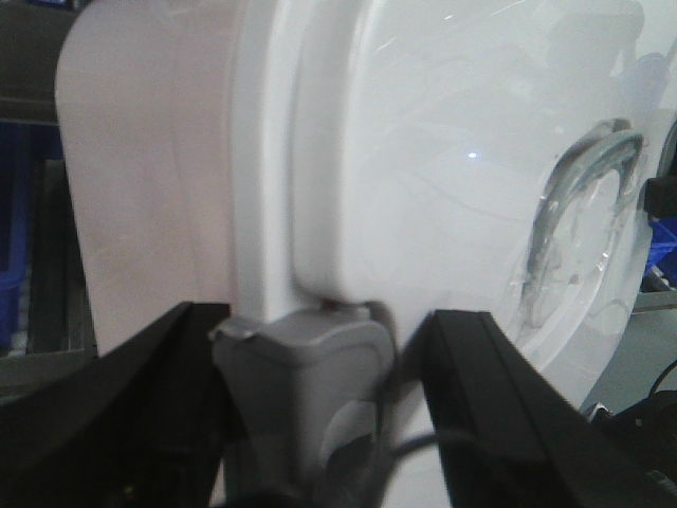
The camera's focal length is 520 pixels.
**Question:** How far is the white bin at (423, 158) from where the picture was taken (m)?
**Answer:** approx. 0.112 metres

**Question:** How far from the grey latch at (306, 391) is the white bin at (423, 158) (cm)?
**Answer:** approx. 5.5 centimetres

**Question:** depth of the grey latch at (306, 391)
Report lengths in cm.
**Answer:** approx. 8.8 centimetres

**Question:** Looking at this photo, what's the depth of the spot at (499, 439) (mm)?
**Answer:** approx. 72 millimetres

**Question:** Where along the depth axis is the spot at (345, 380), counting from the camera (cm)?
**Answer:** approx. 9.7 centimetres

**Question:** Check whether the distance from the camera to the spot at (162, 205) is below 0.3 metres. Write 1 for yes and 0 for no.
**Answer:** 1

